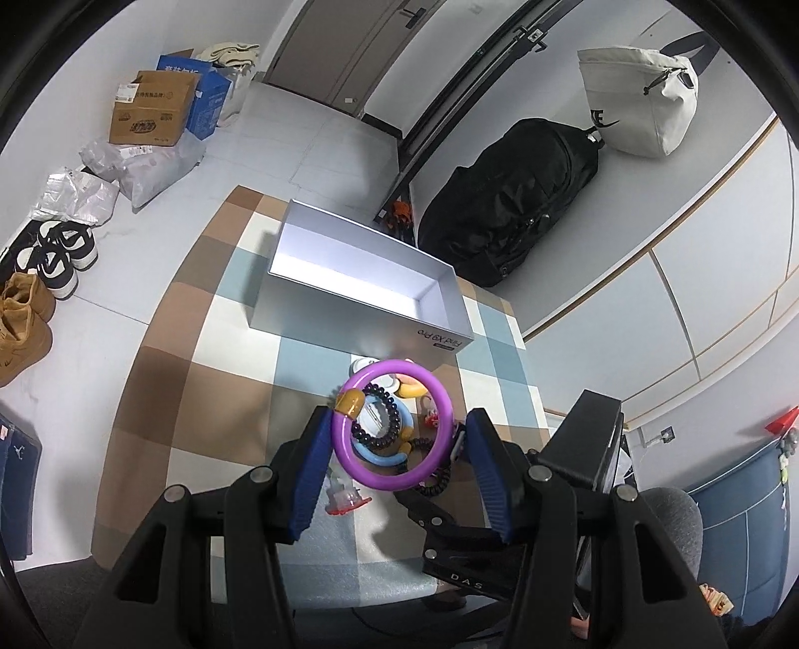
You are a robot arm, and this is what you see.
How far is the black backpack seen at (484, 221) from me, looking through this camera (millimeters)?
552
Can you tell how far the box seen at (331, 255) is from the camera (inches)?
11.4
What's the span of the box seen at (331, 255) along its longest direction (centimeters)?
19.5
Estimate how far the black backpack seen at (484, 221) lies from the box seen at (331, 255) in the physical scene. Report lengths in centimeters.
38.0
